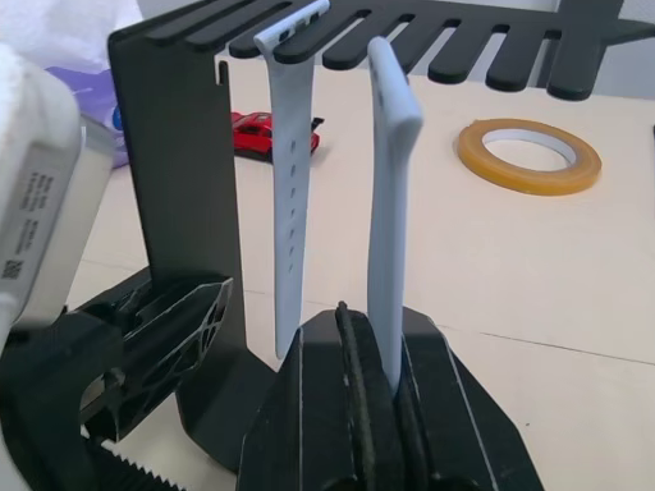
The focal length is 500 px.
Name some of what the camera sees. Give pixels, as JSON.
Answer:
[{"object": "stand", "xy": [172, 155]}]

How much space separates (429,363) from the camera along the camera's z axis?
0.069 metres

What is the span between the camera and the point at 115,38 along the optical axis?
0.102 metres

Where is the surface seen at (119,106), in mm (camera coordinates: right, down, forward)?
(-45, -30, 109)

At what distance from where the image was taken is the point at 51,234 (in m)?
0.081

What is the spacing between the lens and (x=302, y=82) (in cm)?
10.5

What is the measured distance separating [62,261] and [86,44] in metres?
0.367

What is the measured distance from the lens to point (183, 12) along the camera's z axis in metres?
0.111

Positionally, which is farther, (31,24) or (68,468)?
(31,24)

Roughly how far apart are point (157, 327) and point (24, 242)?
0.190 feet

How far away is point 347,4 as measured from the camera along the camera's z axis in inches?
4.15

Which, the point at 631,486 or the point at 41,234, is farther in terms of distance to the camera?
the point at 631,486

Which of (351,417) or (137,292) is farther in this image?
(137,292)

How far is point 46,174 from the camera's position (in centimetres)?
7.5

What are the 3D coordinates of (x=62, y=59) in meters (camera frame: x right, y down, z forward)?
(-0.200, -0.140, 0.375)

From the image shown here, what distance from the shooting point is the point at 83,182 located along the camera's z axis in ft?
0.278

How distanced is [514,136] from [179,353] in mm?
405
